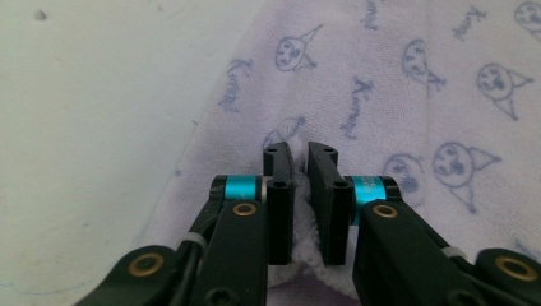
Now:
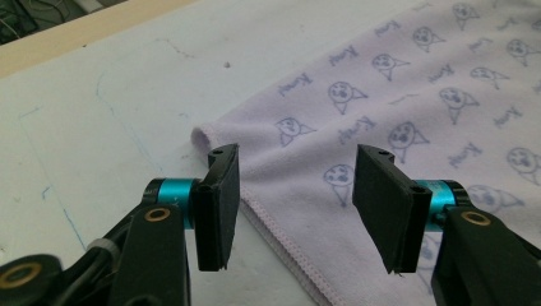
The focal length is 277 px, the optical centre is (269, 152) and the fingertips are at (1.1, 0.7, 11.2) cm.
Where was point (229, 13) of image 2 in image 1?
out of view
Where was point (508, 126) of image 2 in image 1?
[472, 35]
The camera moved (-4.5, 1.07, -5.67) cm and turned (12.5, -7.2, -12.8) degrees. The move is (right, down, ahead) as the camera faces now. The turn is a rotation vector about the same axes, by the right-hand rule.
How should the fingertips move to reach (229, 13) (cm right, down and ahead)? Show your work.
Same point in image 1: out of view, so can't triangulate
Depth by eye ~ 26.1 cm
Right of the camera = (x - centre x) * depth / focal length = (229 - 269) * 26.1 / 277 = -3.8 cm
Down from the camera = (y - centre y) * depth / focal length = (13 - 152) * 26.1 / 277 = -13.1 cm
From the fingertips = (right, down, depth) - fingertips = (-3.8, -13.1, 26.1) - (1.1, 0.7, 11.2) = (-4.9, -13.8, 14.9) cm
Between the fingers? no
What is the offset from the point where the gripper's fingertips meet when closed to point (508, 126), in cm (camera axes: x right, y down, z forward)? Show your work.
Same point in image 1: (472, 35)
Lens distortion: too large to triangulate
Depth by eye ~ 20.0 cm
Right of the camera ~ 17.5 cm
Down from the camera ~ -1.9 cm
From the fingertips = (right, down, depth) - fingertips = (17.5, -1.9, 20.0) - (1.1, 0.7, 11.2) = (16.4, -2.6, 8.8) cm
Between the fingers? no
